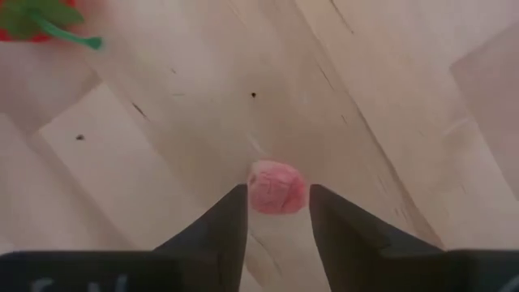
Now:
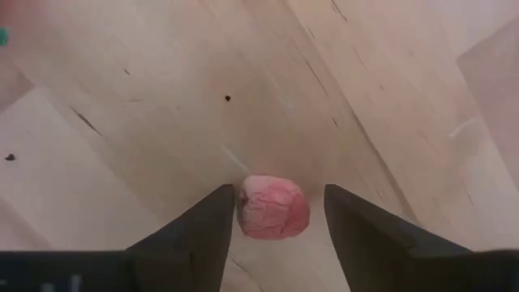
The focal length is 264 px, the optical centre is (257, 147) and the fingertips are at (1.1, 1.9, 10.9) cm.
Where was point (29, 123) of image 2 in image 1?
[97, 111]
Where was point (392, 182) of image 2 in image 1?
[392, 171]
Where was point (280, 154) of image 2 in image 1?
[294, 143]
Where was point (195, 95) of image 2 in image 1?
[227, 92]
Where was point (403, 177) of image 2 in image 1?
[402, 167]
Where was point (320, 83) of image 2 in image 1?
[331, 86]
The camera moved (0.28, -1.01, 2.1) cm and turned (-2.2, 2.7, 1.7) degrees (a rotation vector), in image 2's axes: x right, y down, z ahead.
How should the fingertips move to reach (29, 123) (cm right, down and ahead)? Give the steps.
In image 1: (97, 111)
Lens distortion: small
Without the rotation = (97, 111) rotated by (2.2, -2.7, -1.7) degrees = (77, 104)
Shift in x = 77 − 29 = 48 px
Pixels from centre = 77 − 257 = -180 px
Depth = (focal length × move right − pixels from centre × move ahead) / shift = (264 × 0.28 − (-180) × 2.1) / 48 = (73.92 − (-378)) / 48 = 451.92 / 48 = 9.4 cm
Right of the camera ≈ -8.3 cm
Down from the camera ≈ -0.9 cm
From the fingertips = (right, down, depth) − fingertips = (-8.3, -0.9, 9.4) − (1.1, 1.9, 10.9) = (-9.4, -2.8, -1.5) cm
Would closing now pinch that exact spot? no
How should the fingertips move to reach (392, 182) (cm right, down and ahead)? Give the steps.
In image 1: (392, 171)
Lens distortion: small
Without the rotation = (392, 171) rotated by (2.2, -2.7, -1.7) degrees = (377, 157)
Shift in y = 157 − 182 = -25 px
Pixels from centre = 157 − 147 = 10 px
Depth = (focal length × move down − pixels from centre × move ahead) / shift = (264 × (-1.01) − 10 × 2.1) / (-25) = (-266.64 − 21) / (-25) = -287.64 / (-25) = 11.5 cm
Right of the camera = (x − centre x) × depth / focal length = (392 − 257) × 11.5 / 264 = 5.9 cm
Down from the camera = (y − centre y) × depth / focal length = (182 − 147) × 11.5 / 264 = 1.5 cm
From the fingertips = (right, down, depth) − fingertips = (5.9, 1.5, 11.5) − (1.1, 1.9, 10.9) = (4.8, -0.4, 0.6) cm
Would closing now pinch that exact spot? maybe
